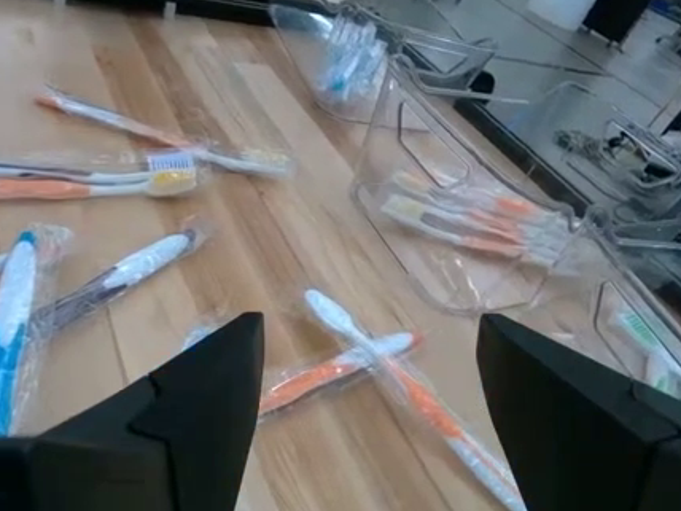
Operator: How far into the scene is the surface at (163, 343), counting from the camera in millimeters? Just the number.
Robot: 254
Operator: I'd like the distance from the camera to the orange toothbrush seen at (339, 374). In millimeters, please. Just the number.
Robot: 277
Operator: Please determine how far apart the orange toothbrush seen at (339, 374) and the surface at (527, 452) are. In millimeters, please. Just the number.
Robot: 195
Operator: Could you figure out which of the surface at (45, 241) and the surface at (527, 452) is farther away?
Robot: surface at (45, 241)
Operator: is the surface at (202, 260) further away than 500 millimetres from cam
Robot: Nope.
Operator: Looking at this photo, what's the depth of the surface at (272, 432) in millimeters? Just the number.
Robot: 241
